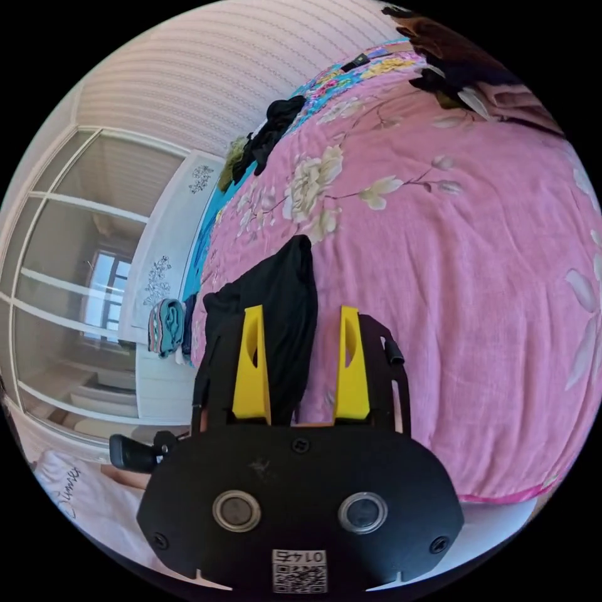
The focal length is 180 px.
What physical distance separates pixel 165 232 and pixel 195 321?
0.961 meters

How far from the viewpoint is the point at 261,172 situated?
469mm

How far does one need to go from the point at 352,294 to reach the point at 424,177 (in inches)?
5.67

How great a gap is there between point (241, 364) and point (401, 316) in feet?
0.391

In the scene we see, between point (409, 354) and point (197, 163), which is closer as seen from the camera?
point (409, 354)

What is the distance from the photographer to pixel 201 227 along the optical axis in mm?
1199

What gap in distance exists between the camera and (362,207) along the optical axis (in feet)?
0.560

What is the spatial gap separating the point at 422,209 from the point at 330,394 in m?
0.196

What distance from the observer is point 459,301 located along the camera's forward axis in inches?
3.73

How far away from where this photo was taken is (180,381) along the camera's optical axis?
3.734 ft

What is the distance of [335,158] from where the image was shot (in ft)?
0.750

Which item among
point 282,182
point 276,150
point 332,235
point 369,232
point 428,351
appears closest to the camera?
point 428,351

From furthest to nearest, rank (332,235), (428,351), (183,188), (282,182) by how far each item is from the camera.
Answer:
(183,188), (282,182), (332,235), (428,351)

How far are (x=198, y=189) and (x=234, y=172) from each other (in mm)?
757

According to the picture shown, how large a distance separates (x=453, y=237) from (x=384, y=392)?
5.05 inches

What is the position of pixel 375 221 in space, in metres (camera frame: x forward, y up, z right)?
(0.156, 0.086, 0.074)

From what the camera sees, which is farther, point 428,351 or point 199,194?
point 199,194

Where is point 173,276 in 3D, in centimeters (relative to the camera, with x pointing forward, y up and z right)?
(106.5, 22.5, -93.5)

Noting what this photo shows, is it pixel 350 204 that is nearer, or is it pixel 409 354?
pixel 409 354

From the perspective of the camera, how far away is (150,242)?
962 millimetres

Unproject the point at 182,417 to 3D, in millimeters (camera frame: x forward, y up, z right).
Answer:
(1092, -917, -995)

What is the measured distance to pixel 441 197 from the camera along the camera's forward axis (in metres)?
0.108

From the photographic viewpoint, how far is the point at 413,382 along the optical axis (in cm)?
11.0
